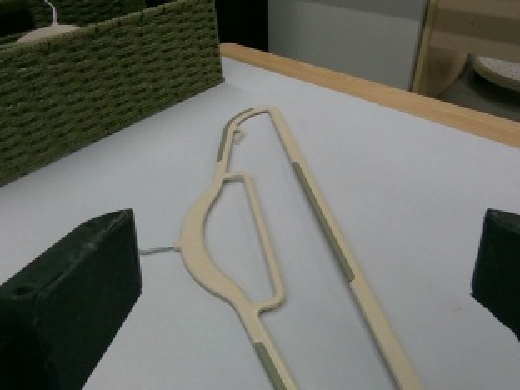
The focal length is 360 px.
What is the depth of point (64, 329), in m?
0.062
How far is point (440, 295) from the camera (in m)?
0.249
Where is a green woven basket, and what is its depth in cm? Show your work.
Pixel: (22, 104)
Endpoints: (49, 38), (79, 147)
Span in pixels = sqrt((79 - 49)**2 + (147 - 38)**2) = 113 px
Real span ~ 11.5 cm
Distance from the camera = focal length * real span / span in pixels = 360 * 11.5 / 113 = 36.6 cm
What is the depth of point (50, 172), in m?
0.387
